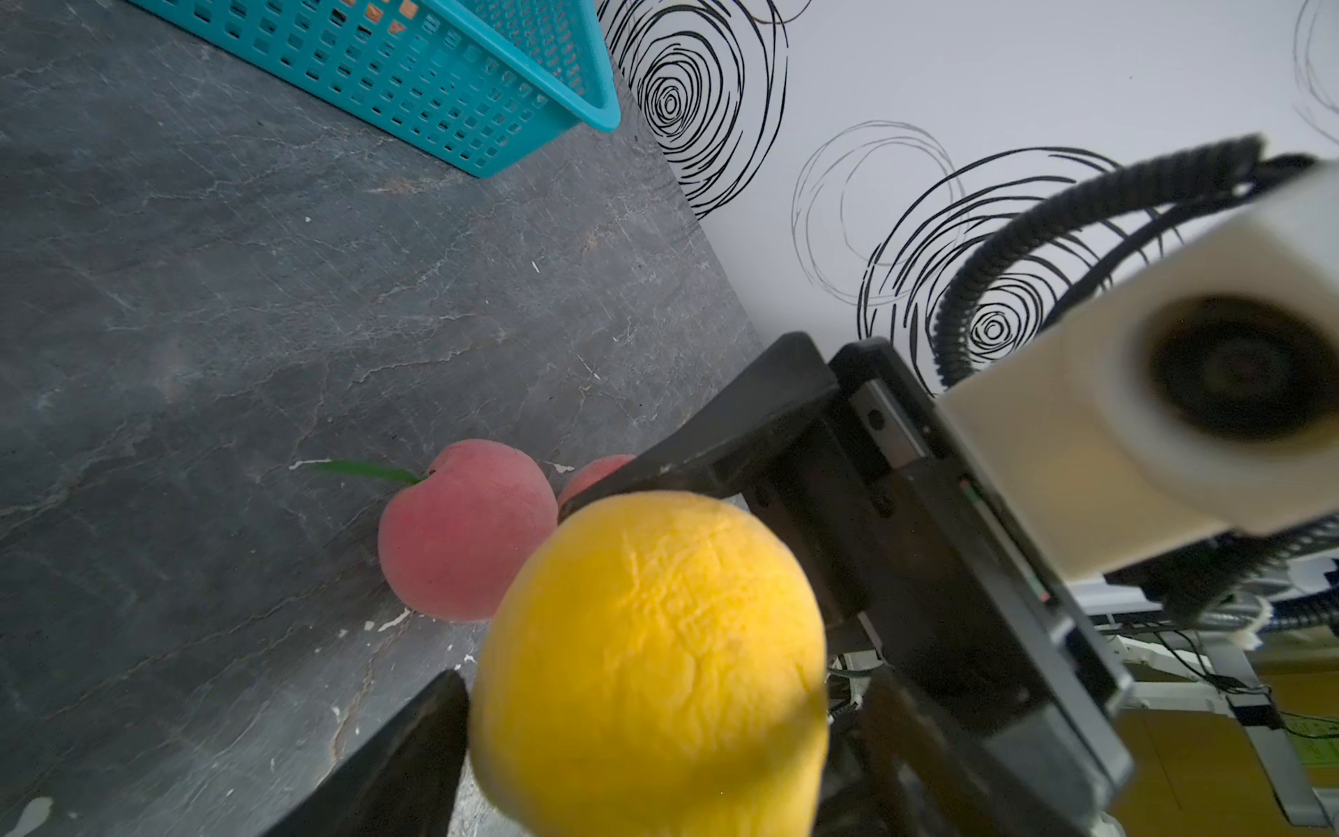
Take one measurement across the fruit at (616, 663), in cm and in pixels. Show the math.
Physical size ≈ 6.2 cm
Edge pixels: (479, 663), (826, 663)
Apparent size = 826 − 479 = 347 px
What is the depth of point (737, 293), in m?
0.698
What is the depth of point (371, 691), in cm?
19.2
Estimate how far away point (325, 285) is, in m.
0.235
